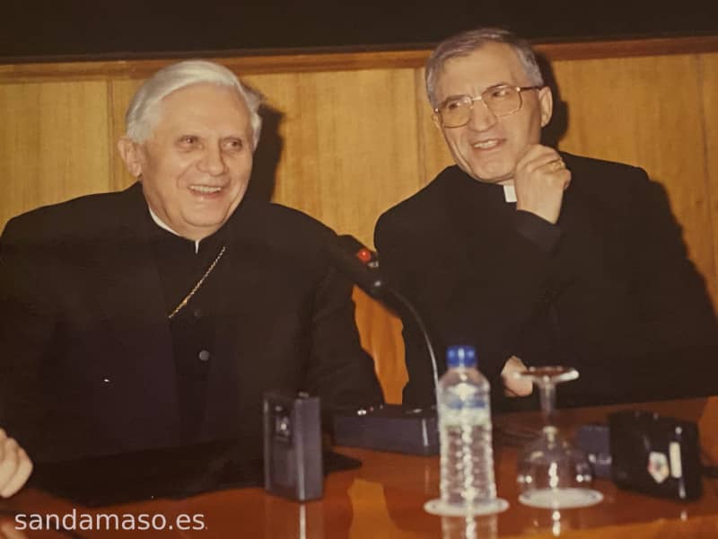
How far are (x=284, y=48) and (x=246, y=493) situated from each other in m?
1.69

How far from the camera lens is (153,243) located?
2.16m

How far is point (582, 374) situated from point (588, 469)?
3.82ft

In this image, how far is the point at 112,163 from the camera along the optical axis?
2.42 metres

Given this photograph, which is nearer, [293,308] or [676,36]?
[293,308]

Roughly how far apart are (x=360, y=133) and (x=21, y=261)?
3.23 feet

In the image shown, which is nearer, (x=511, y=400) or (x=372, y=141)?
(x=511, y=400)

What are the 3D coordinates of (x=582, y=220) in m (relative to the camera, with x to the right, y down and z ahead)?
(0.56, -0.12, 2.28)

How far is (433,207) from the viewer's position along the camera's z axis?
7.66ft

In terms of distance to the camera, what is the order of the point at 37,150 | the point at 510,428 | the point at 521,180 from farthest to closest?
the point at 37,150 → the point at 521,180 → the point at 510,428

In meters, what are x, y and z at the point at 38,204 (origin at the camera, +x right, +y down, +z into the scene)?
(-0.84, -0.17, 2.38)

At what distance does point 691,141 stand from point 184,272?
155cm

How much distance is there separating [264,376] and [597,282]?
2.78 feet

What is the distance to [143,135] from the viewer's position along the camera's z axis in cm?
216

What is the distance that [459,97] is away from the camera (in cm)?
224

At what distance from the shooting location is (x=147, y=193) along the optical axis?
2.20 meters

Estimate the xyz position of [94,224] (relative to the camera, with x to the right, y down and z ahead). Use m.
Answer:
(-0.64, -0.11, 2.21)

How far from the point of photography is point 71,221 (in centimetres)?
224

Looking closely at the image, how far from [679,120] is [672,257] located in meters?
0.62

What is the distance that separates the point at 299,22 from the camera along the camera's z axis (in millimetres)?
2535

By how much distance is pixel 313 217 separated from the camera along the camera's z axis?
255 centimetres

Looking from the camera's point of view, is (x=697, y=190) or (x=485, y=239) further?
(x=697, y=190)

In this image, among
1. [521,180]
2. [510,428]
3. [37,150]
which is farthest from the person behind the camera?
[37,150]
